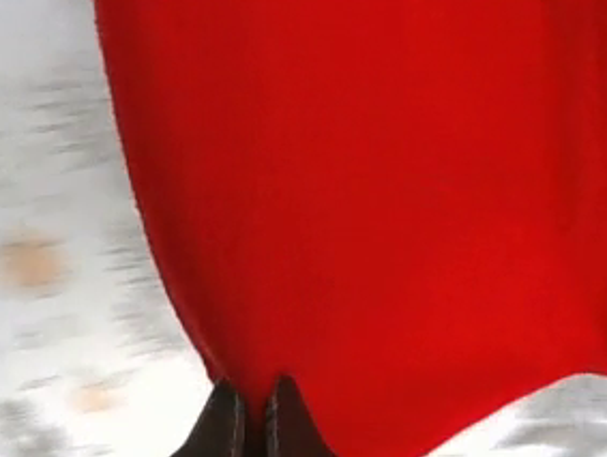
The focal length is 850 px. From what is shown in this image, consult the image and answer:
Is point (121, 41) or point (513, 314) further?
point (513, 314)

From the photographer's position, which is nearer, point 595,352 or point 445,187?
point 445,187

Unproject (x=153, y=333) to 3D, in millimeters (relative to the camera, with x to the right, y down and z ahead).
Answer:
(-49, 34, 269)

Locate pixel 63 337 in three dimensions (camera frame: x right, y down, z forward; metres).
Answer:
(-0.077, 0.035, 0.266)

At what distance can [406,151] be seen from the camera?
26.2 cm

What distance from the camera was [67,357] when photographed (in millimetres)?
267

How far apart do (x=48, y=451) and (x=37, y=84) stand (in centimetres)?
11.9

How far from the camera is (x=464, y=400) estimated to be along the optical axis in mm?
281

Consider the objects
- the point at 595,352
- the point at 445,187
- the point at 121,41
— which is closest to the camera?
the point at 121,41

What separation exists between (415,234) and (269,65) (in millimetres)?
69

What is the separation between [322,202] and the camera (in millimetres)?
259

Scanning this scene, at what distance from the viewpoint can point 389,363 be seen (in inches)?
10.63

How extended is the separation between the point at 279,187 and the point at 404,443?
97 millimetres

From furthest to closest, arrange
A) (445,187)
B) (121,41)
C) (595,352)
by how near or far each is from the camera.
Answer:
1. (595,352)
2. (445,187)
3. (121,41)

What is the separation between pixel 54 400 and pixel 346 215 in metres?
0.112

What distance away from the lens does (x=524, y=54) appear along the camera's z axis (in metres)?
0.264

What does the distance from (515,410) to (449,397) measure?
29mm

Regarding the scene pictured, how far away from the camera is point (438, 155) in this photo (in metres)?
0.264

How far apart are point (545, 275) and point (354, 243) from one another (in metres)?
0.067

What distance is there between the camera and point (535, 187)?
273mm

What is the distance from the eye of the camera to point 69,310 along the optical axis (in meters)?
0.264

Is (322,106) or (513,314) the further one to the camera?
(513,314)

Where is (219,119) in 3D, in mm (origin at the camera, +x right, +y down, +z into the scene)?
(-25, -32, 248)
